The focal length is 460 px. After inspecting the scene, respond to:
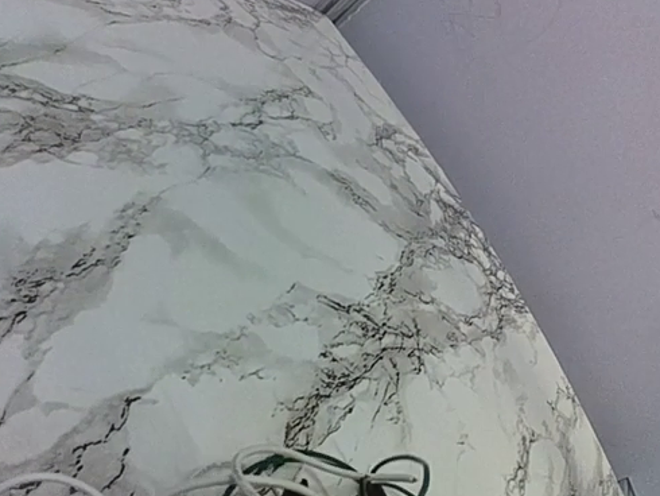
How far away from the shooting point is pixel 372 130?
390mm

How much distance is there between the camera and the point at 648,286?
41.3 centimetres

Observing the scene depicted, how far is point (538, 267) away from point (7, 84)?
50.4 cm

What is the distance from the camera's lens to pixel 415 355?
9.59 inches

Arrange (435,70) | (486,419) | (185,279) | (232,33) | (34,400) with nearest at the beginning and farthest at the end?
(34,400) → (185,279) → (486,419) → (232,33) → (435,70)

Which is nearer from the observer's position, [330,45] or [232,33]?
[232,33]

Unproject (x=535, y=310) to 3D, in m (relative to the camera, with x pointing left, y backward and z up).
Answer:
(-0.237, -0.484, -0.071)

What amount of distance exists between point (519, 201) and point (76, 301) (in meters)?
0.468

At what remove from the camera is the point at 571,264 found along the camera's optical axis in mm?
459

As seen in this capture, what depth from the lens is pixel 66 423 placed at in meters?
0.104

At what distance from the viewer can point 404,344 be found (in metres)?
0.242

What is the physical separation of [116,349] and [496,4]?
0.532 m

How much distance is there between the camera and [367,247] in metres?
0.270

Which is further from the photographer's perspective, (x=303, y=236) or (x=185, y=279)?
(x=303, y=236)

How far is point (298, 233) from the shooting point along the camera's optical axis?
228 millimetres

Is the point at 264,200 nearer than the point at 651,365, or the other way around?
the point at 264,200

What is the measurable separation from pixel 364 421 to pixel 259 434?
5.6 centimetres

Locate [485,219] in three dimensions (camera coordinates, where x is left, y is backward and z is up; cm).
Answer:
(-18.0, -50.5, 3.4)

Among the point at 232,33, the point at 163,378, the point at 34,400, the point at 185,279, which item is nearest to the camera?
the point at 34,400

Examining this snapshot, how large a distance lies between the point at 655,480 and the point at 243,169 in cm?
59.3

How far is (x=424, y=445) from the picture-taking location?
20.5cm

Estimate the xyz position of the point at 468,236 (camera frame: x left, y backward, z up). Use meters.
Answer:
(-0.130, -0.414, 0.011)

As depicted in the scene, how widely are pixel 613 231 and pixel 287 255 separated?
394 millimetres
